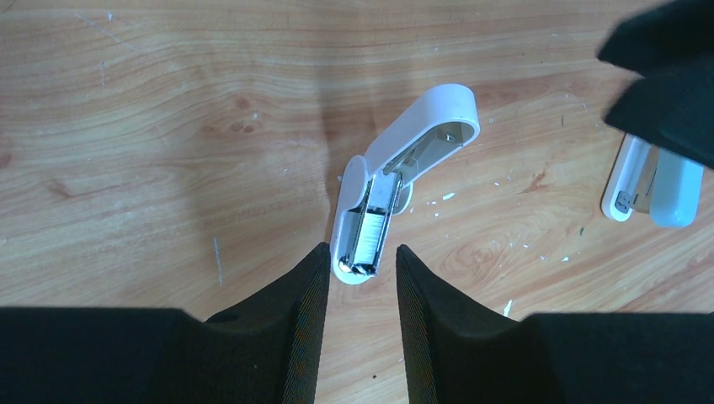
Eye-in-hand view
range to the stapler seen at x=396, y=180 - 17.3 centimetres
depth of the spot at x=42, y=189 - 13.7 centimetres
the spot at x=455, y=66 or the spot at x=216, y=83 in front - the spot at x=216, y=83
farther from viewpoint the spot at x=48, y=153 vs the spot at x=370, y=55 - the spot at x=370, y=55
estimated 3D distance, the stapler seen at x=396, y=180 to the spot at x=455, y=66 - 8.3 centimetres
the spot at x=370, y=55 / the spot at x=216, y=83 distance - 7.6 centimetres
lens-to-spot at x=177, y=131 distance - 15.3 centimetres
